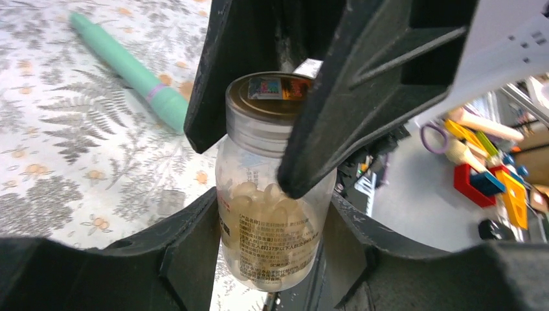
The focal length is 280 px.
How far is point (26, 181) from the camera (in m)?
0.313
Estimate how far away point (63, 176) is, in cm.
32.9
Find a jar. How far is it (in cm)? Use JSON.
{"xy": [271, 223], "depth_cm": 10.5}
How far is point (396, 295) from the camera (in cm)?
5.9
